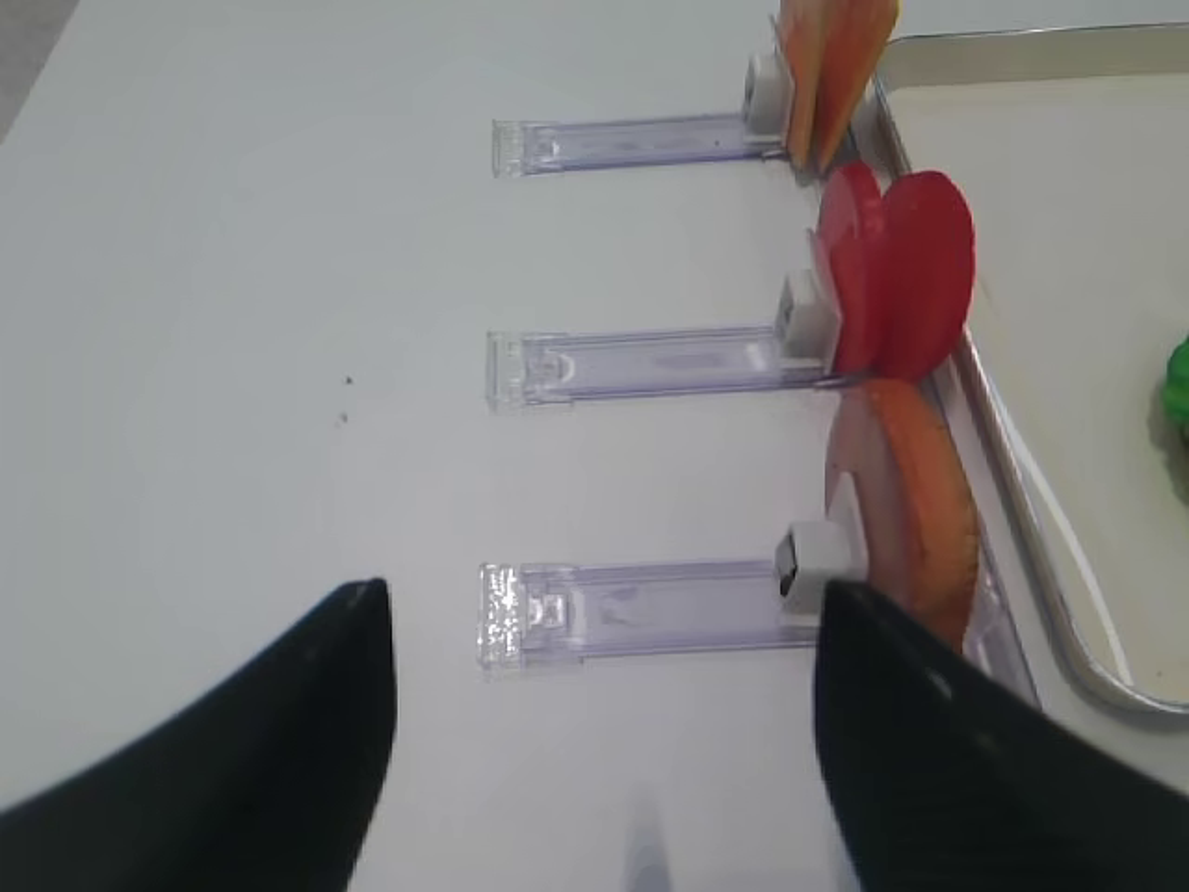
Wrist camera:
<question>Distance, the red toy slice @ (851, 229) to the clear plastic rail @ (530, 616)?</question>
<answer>18.6 cm</answer>
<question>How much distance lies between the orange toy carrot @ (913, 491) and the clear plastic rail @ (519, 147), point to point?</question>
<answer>31.6 cm</answer>
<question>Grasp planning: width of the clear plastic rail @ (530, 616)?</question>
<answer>3.3 cm</answer>
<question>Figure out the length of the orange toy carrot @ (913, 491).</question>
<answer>7.8 cm</answer>
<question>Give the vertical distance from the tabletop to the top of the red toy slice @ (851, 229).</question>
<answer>8.0 cm</answer>
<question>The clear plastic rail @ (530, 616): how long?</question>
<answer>11.2 cm</answer>
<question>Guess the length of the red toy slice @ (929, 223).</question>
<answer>7.8 cm</answer>
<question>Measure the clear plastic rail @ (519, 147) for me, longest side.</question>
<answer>15.1 cm</answer>
